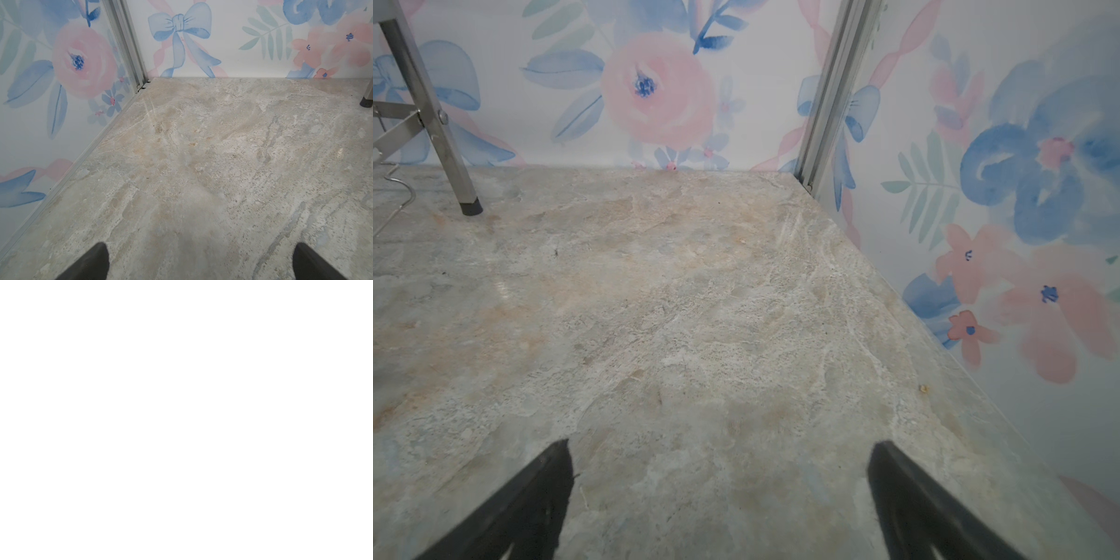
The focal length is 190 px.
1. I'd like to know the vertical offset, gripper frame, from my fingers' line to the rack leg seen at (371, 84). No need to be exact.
In the wrist view, the vertical jog that puts the tool tip in line with the rack leg seen at (371, 84) is 3 centimetres up.
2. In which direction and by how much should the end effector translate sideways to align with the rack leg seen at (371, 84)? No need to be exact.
To line the gripper up with the rack leg seen at (371, 84), it needs to move 25 centimetres right.
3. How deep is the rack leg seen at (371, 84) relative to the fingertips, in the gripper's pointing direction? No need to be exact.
The forward distance from the fingertips along the approach axis to the rack leg seen at (371, 84) is 22 centimetres.
